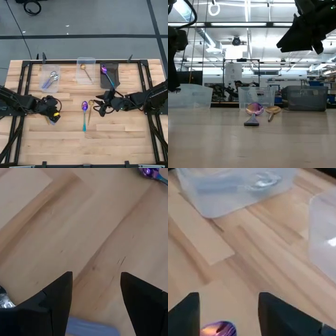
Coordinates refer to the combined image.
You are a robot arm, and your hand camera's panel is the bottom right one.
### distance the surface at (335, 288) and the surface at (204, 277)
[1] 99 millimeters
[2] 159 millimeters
2

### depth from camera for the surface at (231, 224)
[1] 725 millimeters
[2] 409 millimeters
2

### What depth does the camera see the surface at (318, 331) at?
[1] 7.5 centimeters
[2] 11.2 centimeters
1

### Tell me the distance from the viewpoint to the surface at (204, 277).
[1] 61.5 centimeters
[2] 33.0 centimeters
2

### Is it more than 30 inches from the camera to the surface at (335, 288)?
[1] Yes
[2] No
2

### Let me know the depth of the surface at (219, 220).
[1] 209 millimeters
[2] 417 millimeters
2

